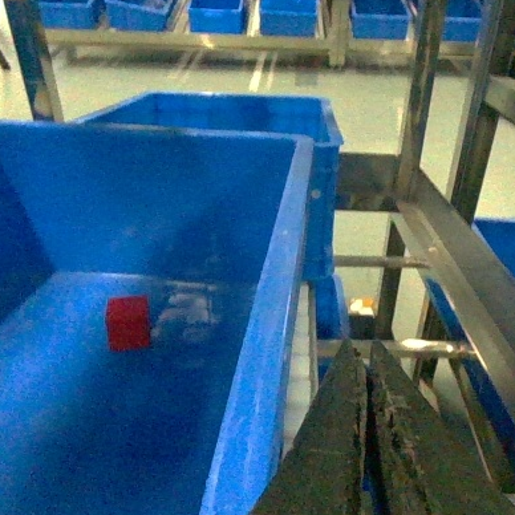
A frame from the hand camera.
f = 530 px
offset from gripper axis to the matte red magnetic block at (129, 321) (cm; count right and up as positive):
[-17.6, -22.9]
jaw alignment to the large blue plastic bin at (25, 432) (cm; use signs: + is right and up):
[-22.5, -25.1]
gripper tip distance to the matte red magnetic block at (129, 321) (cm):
40.8
